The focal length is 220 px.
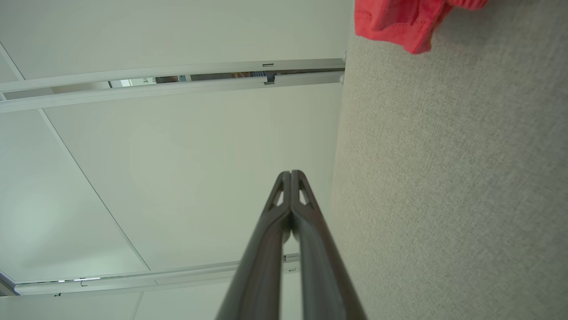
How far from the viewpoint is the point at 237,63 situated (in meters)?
0.693

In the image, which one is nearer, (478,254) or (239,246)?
(478,254)

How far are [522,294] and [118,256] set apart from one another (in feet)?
4.654

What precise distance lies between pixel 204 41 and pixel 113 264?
1.190m

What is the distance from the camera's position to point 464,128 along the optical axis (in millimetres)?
155

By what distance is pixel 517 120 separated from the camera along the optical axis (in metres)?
0.121

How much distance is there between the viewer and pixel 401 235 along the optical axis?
0.237 metres

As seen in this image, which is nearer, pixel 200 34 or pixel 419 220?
pixel 419 220

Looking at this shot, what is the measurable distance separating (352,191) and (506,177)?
0.790ft

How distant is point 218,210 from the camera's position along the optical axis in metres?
1.022

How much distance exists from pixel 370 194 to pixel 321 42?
0.556 metres

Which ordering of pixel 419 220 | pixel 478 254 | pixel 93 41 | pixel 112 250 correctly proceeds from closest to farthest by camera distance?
pixel 478 254
pixel 419 220
pixel 93 41
pixel 112 250

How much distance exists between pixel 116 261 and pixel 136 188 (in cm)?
51.7

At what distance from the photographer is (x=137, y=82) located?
66.8cm

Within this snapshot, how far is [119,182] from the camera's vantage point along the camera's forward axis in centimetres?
86.7

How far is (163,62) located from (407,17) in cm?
72.0

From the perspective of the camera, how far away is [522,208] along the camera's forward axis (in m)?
0.122

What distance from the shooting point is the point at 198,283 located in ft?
3.901

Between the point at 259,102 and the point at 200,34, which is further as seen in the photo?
the point at 259,102

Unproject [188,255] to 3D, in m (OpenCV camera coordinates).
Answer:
(-0.512, 0.518, 1.178)

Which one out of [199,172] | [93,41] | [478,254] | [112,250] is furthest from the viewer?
[112,250]

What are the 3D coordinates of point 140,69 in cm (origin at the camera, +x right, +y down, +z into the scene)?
(-43.1, -27.4, 65.1)

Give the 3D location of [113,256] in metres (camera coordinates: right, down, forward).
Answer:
(-0.852, 0.485, 1.073)
